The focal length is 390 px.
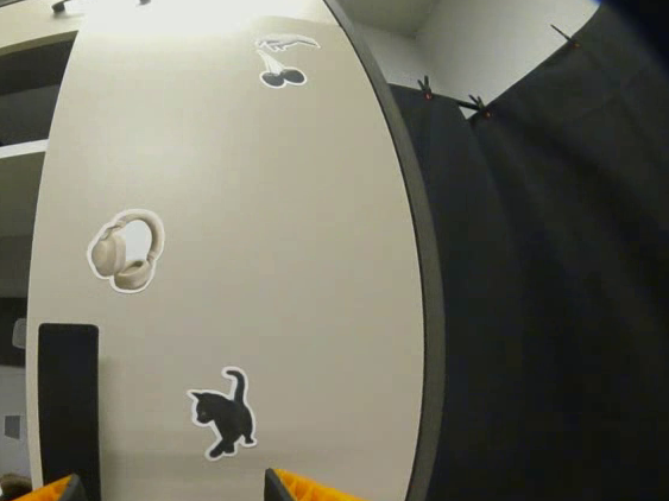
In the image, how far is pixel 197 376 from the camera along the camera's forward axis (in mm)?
190

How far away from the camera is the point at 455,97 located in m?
1.084

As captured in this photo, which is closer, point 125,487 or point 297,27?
point 125,487

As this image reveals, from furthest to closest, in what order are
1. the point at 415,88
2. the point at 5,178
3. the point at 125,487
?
the point at 415,88 → the point at 5,178 → the point at 125,487

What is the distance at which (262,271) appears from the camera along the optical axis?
0.223 m

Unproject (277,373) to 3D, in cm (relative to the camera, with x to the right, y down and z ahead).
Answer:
(-3.0, 7.9, 20.6)

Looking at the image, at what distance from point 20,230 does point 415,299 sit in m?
0.542

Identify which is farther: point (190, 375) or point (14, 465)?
point (14, 465)

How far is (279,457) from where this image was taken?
0.626 ft

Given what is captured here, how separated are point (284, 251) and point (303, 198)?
44mm

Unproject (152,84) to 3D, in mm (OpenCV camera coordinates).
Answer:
(-126, -155, 253)

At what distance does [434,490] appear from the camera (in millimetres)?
646

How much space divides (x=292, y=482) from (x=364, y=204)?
197mm

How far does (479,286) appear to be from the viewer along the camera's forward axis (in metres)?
0.826

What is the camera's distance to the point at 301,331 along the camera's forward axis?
0.219m

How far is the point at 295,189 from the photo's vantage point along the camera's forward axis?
251 mm

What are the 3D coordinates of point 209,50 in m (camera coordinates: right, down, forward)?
(-0.086, -0.204, 0.284)

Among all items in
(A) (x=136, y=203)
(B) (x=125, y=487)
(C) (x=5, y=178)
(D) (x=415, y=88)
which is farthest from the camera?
(D) (x=415, y=88)

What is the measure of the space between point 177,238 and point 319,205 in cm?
9.5

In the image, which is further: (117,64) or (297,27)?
(297,27)

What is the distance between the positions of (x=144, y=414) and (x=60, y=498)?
9.1 centimetres

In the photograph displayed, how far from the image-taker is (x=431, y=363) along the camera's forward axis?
0.810ft

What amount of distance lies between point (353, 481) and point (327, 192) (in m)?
0.211
